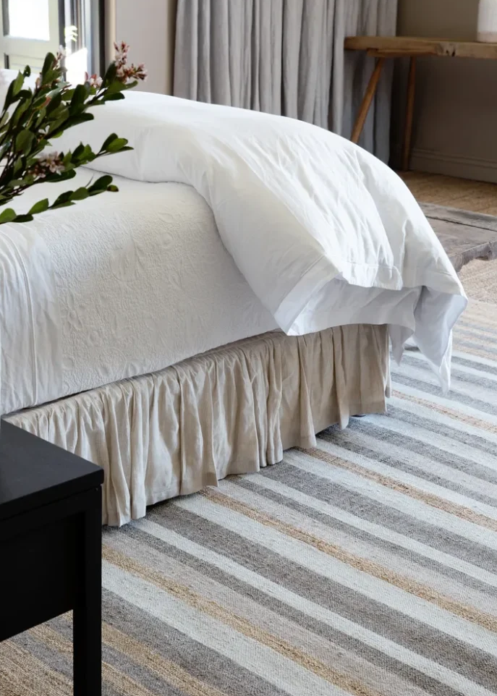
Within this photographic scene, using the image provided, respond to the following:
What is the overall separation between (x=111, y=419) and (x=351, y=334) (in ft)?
2.14

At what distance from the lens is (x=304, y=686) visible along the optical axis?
1224 mm

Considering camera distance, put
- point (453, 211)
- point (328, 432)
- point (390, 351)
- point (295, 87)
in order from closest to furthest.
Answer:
point (328, 432) < point (390, 351) < point (453, 211) < point (295, 87)

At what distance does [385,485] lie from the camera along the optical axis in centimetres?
178

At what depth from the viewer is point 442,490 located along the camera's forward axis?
1768 mm

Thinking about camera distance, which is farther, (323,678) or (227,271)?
(227,271)

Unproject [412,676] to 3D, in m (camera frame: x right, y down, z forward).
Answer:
(0.23, 0.46, 1.25)

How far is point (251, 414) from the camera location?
1772 millimetres

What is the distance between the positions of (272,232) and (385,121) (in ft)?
12.5

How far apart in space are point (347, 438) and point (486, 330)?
0.89m

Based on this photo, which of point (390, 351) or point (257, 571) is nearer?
point (257, 571)

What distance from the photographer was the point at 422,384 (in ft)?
7.42

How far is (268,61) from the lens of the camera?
4.36 m

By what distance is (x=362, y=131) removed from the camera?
506cm

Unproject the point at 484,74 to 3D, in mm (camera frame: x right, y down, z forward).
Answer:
(1291, -1495, 4843)

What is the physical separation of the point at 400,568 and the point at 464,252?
3.77ft

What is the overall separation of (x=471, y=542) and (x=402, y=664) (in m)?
0.38

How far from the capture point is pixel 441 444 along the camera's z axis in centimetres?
196

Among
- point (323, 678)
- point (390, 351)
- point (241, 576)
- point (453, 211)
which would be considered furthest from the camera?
point (453, 211)

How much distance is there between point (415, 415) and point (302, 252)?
0.71m

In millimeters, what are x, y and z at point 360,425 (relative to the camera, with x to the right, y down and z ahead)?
(258, 177, 2038)

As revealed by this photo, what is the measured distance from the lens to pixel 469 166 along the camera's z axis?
5.03 meters

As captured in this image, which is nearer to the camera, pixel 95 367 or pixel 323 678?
pixel 323 678
